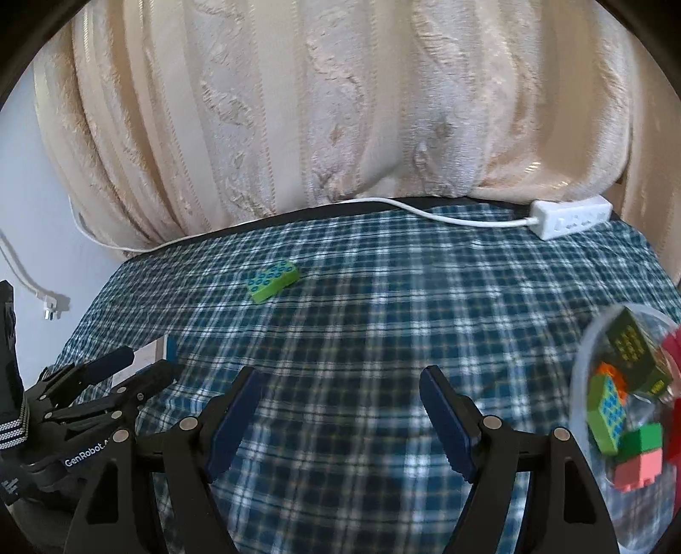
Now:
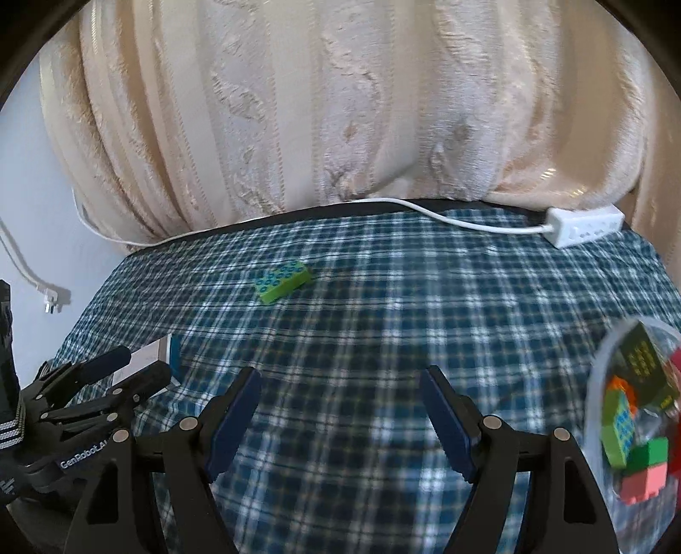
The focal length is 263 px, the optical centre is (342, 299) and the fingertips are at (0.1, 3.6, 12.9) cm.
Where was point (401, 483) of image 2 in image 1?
[387, 469]
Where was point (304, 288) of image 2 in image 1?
[293, 286]
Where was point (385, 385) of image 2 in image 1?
[370, 375]
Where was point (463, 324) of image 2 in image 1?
[446, 315]
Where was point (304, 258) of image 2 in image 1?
[293, 258]
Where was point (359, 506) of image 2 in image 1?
[346, 493]
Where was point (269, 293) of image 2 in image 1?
[260, 293]
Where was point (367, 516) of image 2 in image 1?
[354, 503]
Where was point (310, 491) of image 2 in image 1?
[299, 479]
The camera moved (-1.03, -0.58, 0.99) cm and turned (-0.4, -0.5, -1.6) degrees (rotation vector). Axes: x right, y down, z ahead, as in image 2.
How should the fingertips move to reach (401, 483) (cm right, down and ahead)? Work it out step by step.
In image 1: (387, 469)
Lens distortion: too large to triangulate
Depth by eye ≈ 13.1 cm
Right of the camera ≈ 3.7 cm
Down from the camera ≈ 11.4 cm
Offset = (right, down, depth) - fingertips = (3.7, 11.4, 13.1) - (0.1, 3.6, 12.9) = (3.6, 7.8, 0.2) cm
Between the fingers? no
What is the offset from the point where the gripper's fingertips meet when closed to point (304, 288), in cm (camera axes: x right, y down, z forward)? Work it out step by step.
In image 1: (293, 286)
Lens distortion: small
Without the rotation = (293, 286) rotated by (0.4, 0.5, 1.6) degrees = (296, 283)
Parallax in x = 296 - 304 = -8 px, too small to triangulate
Depth by eye ≈ 28.4 cm
Right of the camera = (x - centre x) × depth / focal length = (304 - 342) × 28.4 / 263 = -4.1 cm
Down from the camera = (y - centre y) × depth / focal length = (288 - 299) × 28.4 / 263 = -1.2 cm
Offset = (right, down, depth) - fingertips = (-4.1, -1.2, 28.4) - (0.1, 3.6, 12.9) = (-4.2, -4.8, 15.5) cm
Between the fingers? no
